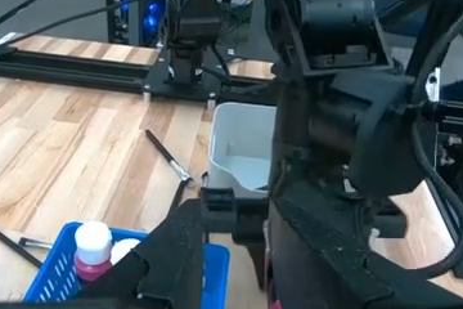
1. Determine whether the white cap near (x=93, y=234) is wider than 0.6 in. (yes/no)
yes
